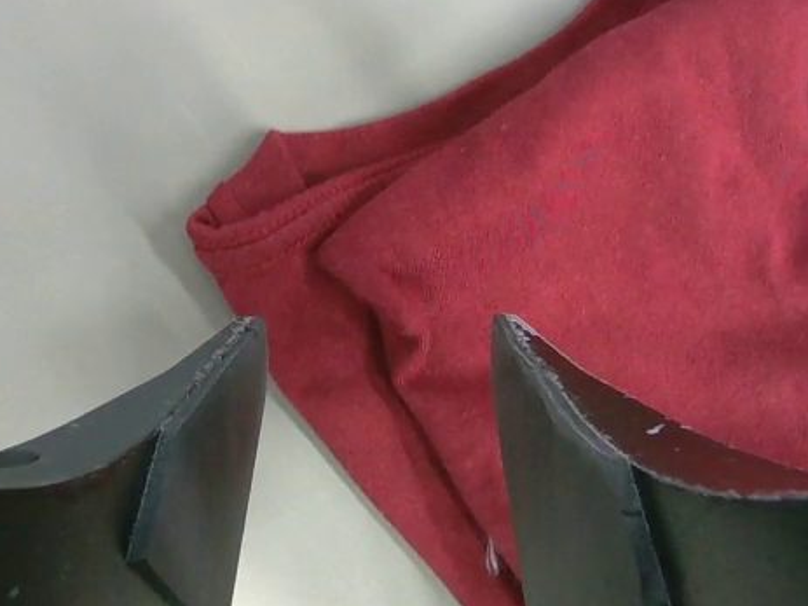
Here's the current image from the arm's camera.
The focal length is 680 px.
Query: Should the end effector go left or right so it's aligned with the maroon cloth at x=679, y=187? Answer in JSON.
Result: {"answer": "right"}
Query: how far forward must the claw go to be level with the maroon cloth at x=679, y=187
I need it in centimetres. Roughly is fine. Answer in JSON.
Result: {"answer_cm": 6}
